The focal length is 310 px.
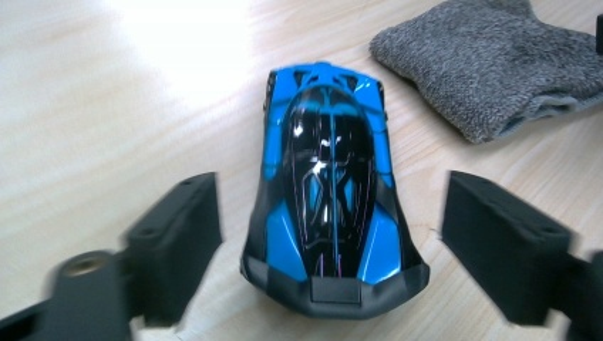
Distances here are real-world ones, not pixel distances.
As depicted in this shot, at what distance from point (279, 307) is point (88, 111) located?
155mm

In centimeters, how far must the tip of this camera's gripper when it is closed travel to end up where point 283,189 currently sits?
2.4

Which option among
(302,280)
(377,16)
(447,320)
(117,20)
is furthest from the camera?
(377,16)

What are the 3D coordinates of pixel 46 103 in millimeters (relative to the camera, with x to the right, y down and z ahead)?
(-150, -40, 180)

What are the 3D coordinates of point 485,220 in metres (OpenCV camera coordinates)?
(0.044, 0.012, 0.073)

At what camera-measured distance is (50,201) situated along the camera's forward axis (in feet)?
0.48

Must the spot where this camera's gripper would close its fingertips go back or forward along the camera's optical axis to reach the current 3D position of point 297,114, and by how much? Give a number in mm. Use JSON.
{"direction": "forward", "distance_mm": 40}

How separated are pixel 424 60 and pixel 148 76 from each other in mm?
176

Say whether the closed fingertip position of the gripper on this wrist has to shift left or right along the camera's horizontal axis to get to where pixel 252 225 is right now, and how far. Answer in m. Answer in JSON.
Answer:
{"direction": "left", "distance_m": 0.029}

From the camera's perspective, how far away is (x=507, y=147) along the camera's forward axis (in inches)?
7.65

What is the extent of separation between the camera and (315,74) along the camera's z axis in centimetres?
18.3

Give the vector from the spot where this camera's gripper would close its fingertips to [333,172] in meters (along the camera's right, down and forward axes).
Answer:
(0.004, -0.007, 0.019)

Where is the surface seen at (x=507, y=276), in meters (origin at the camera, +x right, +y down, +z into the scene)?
(0.044, 0.023, 0.066)

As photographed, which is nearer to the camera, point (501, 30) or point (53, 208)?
point (53, 208)

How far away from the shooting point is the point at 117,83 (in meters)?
0.19

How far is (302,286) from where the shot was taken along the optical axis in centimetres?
10.7

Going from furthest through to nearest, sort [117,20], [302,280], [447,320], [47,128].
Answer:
1. [117,20]
2. [47,128]
3. [447,320]
4. [302,280]

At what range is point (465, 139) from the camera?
19.4 centimetres

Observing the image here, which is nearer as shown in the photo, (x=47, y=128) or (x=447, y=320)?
(x=447, y=320)

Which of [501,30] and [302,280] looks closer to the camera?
[302,280]

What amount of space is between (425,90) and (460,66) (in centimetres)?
2.3

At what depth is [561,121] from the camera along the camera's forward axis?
21.2 centimetres

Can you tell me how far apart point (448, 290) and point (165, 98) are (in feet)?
0.62

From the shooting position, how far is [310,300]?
0.10 metres

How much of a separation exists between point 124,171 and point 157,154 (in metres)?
0.02

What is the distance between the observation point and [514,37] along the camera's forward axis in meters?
0.20

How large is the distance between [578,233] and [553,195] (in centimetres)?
2.4
